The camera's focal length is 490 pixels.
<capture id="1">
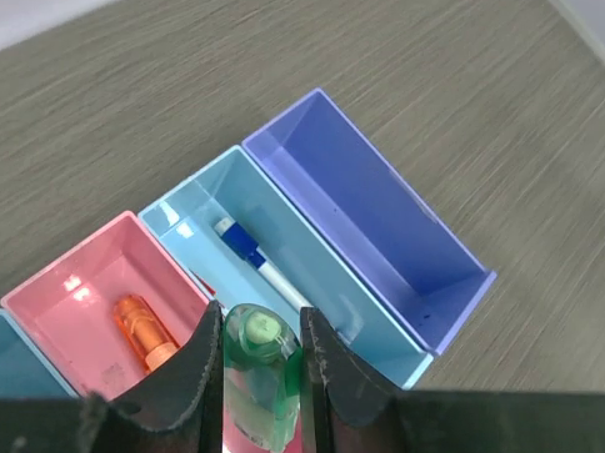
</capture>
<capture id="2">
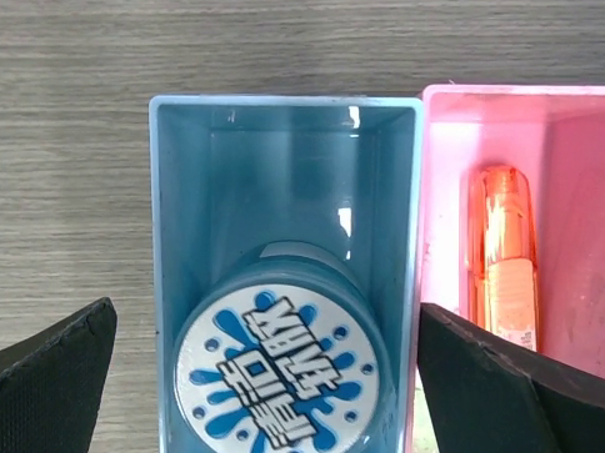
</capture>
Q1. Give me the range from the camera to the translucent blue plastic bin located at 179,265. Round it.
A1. 15 cm

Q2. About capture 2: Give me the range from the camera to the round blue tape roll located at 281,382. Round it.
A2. 14 cm

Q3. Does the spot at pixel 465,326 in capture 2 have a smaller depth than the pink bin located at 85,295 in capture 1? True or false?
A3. true

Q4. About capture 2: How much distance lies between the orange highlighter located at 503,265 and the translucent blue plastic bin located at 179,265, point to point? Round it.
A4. 13 cm

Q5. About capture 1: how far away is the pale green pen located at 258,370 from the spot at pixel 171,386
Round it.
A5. 5 cm

